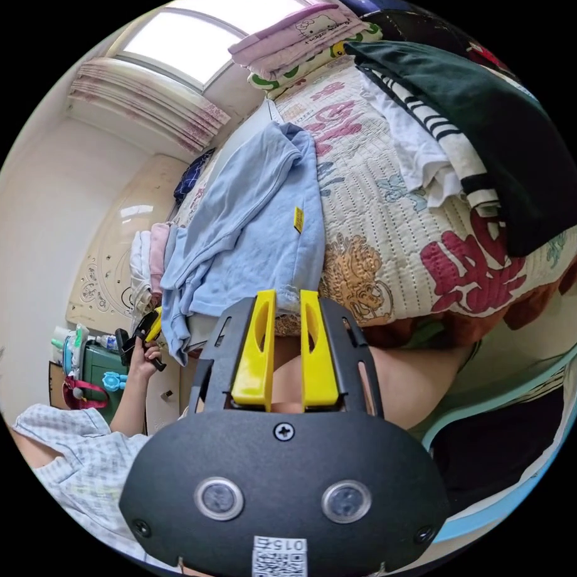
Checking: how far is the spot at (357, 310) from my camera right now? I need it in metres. 0.223 metres
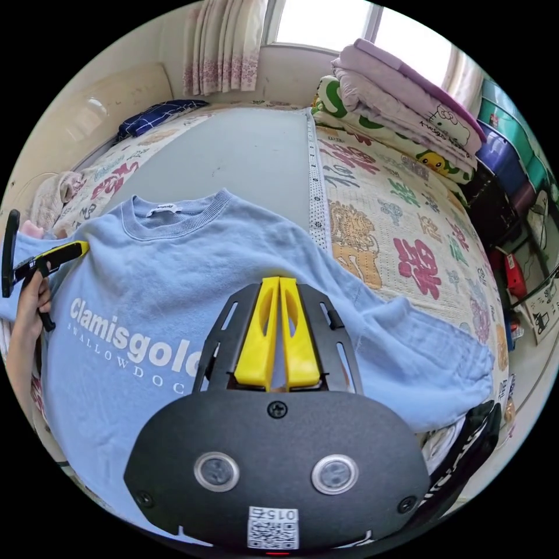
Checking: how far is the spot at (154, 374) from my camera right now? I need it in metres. 0.154 metres
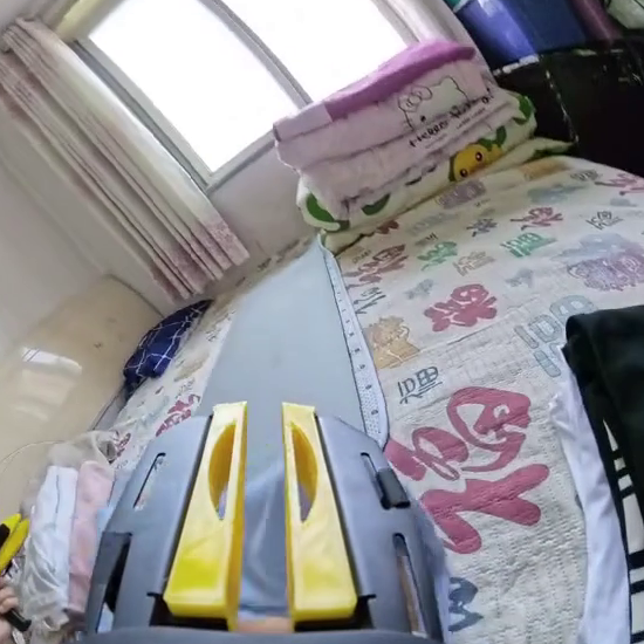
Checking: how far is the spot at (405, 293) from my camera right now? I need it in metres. 0.914 metres
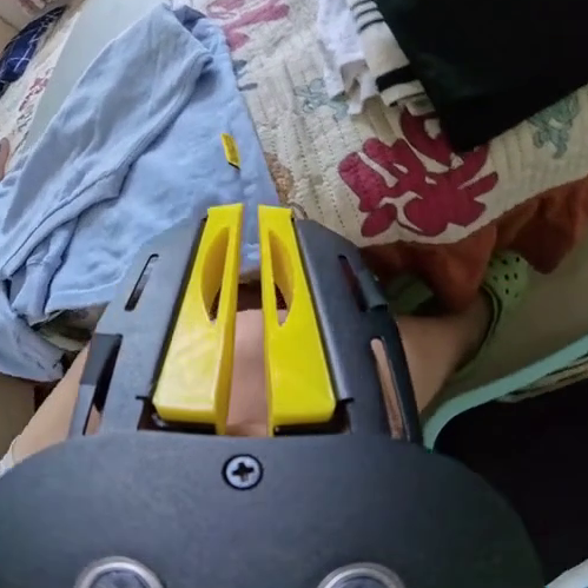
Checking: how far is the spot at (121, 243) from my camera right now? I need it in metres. 0.352 metres
